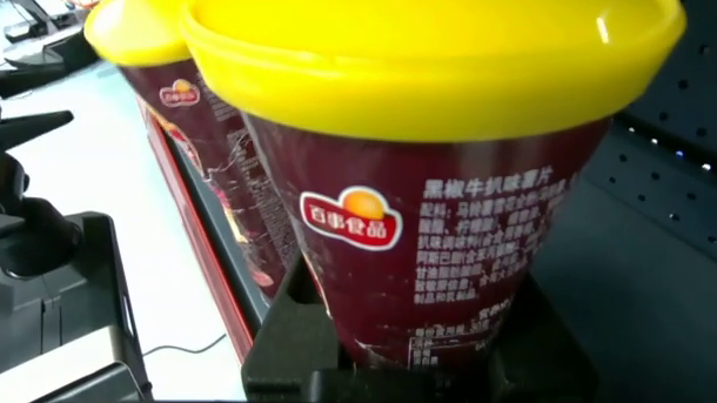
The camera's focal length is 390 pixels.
Is the spot at (220, 388) more in the foreground than the spot at (430, 350)?
Nope.

Is the spot at (582, 274) more in the foreground than the spot at (300, 333)?
Nope.

Is the spot at (19, 247) more in the foreground than the spot at (218, 105)?
Nope.

Give the depth of the spot at (328, 222) relative to the camera. Use meters. Reply in plain English.
0.055 meters or so.

In the actual world, the spot at (328, 222) is how far from the spot at (19, 247)? Use meters. Reply in plain English.
My estimate is 0.569 meters.

